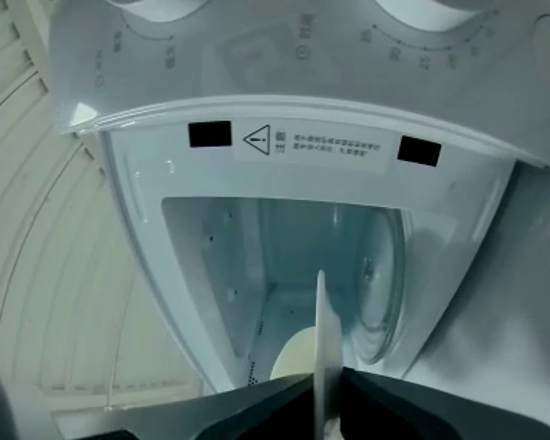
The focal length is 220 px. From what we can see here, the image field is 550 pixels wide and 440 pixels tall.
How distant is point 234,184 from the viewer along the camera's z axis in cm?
12.6

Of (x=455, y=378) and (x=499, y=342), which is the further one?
(x=455, y=378)

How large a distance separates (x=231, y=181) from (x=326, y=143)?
55 millimetres

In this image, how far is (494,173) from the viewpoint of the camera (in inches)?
3.23

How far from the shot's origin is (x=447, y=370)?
0.409ft

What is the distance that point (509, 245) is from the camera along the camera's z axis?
8.9 centimetres

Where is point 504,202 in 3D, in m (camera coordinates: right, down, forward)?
(0.150, -0.022, 0.096)

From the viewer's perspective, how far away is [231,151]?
0.116 metres

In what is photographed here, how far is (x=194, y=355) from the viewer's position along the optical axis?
0.659 feet

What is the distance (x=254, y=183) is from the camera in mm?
123

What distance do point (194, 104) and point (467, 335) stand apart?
0.239 metres

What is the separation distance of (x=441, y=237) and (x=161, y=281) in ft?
0.678

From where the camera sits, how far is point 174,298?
16.9 centimetres

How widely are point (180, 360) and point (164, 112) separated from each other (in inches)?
153.26

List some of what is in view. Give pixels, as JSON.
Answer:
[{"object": "turntable", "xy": [378, 276]}]

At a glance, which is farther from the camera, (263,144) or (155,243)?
(155,243)

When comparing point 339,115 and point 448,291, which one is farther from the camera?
point 448,291

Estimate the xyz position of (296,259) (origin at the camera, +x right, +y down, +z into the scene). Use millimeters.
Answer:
(40, 75, 412)
